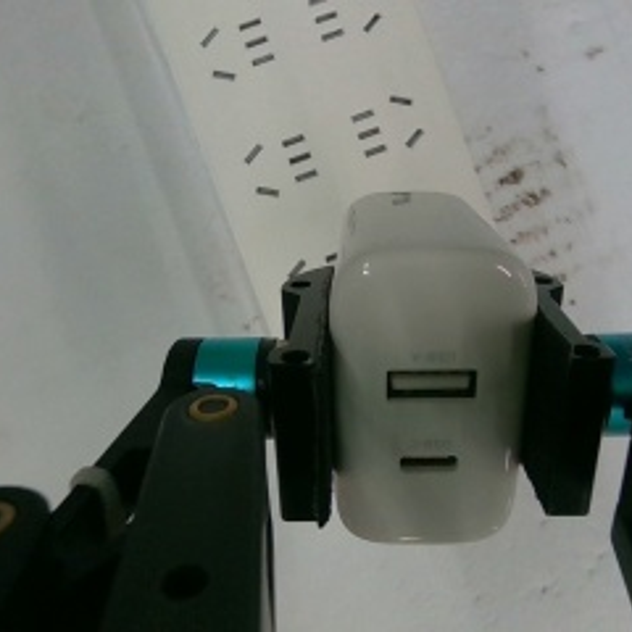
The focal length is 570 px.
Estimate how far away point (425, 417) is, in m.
0.094
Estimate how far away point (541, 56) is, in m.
0.225
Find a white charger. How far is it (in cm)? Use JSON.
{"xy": [435, 383], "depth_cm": 9.3}
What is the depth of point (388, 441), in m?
0.096
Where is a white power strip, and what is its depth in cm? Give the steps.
Pixel: (330, 119)
Endpoints: (210, 168), (442, 80)
Span in pixels = sqrt((442 - 210)**2 + (168 - 80)**2) = 248 px
Physical span ~ 8.4 cm
Depth = focal length * physical span / span in pixels = 570 * 8.4 / 248 = 19.3 cm
